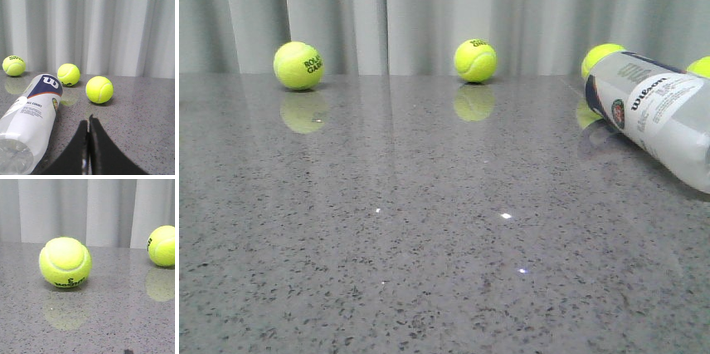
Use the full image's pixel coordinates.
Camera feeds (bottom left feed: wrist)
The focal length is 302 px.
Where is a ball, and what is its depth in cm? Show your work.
Pixel: (64, 262)
Edge pixels: (39, 262), (91, 262)
Apparent span = 91 - 39 = 52 px
Real span: about 6.7 cm
Depth = focal length * real span / apparent span = 302 * 6.7 / 52 = 38.9 cm
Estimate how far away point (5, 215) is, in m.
0.631
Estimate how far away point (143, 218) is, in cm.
61.7
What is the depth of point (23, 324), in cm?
31.8
